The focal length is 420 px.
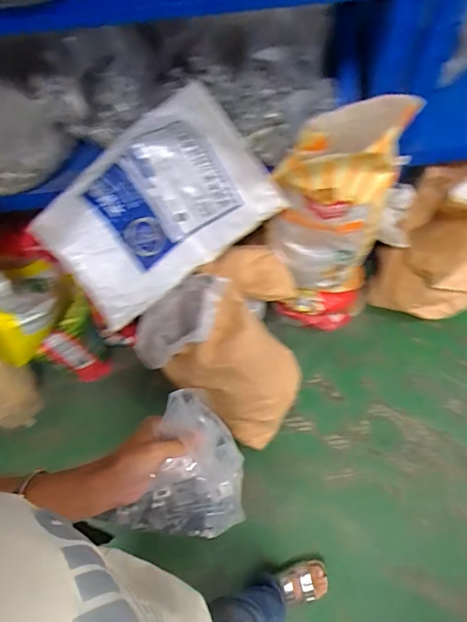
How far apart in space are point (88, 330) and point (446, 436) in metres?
1.20

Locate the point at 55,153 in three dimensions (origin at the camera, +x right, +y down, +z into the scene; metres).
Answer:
(-0.508, -0.448, 1.193)

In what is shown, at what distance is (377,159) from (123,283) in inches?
27.11

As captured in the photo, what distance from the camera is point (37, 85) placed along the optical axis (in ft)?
3.71

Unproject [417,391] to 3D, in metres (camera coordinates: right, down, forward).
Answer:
(0.605, 0.266, 1.381)

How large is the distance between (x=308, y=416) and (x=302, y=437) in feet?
0.32

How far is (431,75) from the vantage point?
1071 mm

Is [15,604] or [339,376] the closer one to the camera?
[15,604]

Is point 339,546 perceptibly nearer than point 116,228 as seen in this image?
No

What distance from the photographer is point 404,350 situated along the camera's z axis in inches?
56.44

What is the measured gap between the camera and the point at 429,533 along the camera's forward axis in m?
1.23

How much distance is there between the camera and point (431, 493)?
127.1cm

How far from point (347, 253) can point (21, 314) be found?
0.95 m

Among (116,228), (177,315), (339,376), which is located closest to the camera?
(116,228)

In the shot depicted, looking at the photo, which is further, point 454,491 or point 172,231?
point 454,491

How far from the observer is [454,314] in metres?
1.50

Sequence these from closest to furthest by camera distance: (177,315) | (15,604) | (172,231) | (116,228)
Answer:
1. (15,604)
2. (116,228)
3. (172,231)
4. (177,315)

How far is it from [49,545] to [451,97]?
1381 mm

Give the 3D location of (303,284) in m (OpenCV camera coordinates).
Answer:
(0.230, -0.087, 1.380)

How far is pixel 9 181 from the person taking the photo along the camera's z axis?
3.757 ft

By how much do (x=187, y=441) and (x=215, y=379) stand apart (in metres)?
0.74

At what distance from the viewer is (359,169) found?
1.02m

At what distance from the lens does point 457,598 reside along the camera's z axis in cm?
115.9
